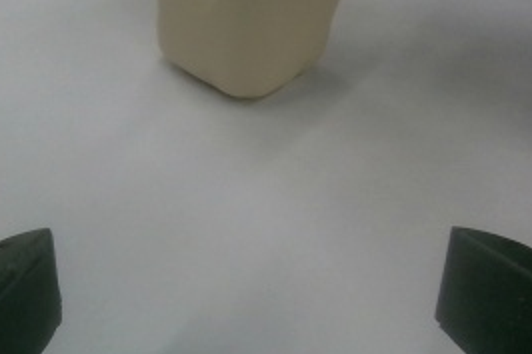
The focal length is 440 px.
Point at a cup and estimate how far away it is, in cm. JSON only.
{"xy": [247, 29], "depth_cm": 20.2}
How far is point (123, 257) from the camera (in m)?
0.172
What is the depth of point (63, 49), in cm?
26.7
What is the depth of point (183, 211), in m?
0.189
